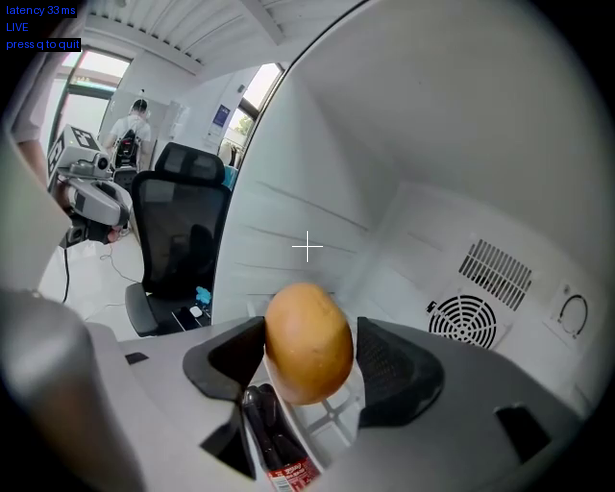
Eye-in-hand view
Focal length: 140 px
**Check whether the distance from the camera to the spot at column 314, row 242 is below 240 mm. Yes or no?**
yes

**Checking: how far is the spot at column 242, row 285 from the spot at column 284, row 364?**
Roughly 100 mm in a straight line.

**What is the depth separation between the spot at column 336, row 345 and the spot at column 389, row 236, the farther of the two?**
About 130 mm.

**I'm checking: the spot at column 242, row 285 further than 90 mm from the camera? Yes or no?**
yes

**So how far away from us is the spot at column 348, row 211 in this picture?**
Its depth is about 175 mm.

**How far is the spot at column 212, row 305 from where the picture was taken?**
Somewhere near 146 mm.

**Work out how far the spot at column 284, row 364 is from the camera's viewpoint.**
The depth is 71 mm.

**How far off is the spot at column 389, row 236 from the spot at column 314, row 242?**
About 119 mm, straight-line.

